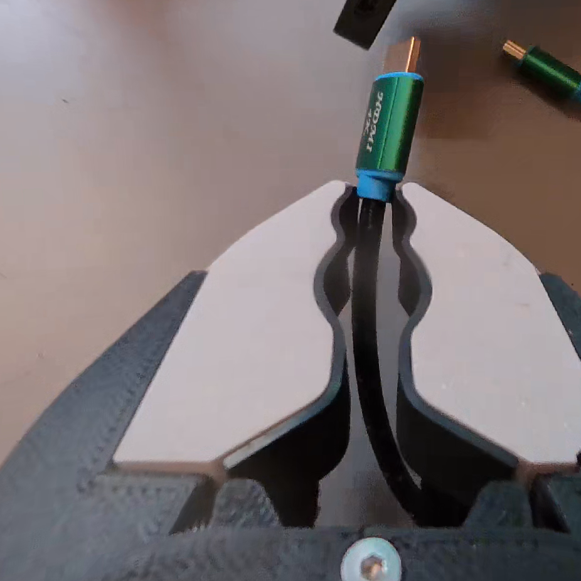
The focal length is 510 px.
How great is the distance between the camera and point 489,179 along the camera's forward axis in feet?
0.617

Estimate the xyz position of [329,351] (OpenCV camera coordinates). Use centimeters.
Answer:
(0.7, 0.9, 8.1)

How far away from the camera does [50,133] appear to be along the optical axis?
182 millimetres

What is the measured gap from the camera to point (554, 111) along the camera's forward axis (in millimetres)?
195

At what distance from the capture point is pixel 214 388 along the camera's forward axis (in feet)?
0.256

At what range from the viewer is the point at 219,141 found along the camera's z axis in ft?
0.605

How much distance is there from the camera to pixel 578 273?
0.599ft

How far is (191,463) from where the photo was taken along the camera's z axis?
0.070 meters

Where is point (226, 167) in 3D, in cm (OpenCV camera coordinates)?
(-2.2, -4.5, 18.3)

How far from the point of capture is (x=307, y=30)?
0.641ft

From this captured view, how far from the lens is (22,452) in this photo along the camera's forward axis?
7.4cm

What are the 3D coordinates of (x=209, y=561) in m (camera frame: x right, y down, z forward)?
(-0.007, 0.026, 0.056)
